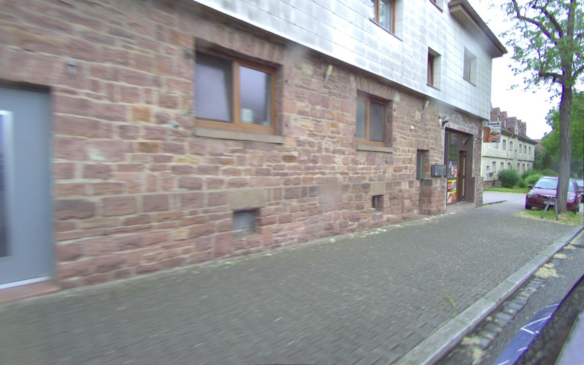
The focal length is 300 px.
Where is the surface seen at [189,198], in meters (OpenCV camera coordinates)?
(-1.33, 0.25, 4.05)

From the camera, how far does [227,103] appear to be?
15.8ft

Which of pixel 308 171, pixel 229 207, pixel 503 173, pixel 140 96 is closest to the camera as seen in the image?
pixel 140 96

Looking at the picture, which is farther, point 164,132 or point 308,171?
point 308,171

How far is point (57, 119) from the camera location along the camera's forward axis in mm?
3193

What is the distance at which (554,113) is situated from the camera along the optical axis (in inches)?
1092

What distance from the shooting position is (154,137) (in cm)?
386

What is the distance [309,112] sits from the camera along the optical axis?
5.80 meters

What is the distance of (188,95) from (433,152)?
8346 mm

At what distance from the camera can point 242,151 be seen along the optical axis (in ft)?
15.8

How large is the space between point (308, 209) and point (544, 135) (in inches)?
1393

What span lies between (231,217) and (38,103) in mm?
2631

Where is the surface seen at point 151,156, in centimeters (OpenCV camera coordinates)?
(-175, -28, 387)

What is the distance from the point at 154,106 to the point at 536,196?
15.0 metres

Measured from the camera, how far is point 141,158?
375 cm

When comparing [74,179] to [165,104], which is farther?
[165,104]

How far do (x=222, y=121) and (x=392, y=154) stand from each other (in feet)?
16.5

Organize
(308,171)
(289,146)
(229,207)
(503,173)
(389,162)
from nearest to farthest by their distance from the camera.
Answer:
(229,207)
(289,146)
(308,171)
(389,162)
(503,173)

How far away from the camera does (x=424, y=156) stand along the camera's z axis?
9884 mm

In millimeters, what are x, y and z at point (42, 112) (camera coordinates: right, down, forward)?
(-2651, -697, 3258)

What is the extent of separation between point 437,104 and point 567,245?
517 centimetres

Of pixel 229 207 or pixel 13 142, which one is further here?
pixel 229 207

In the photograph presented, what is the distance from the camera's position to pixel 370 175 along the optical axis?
7.33m
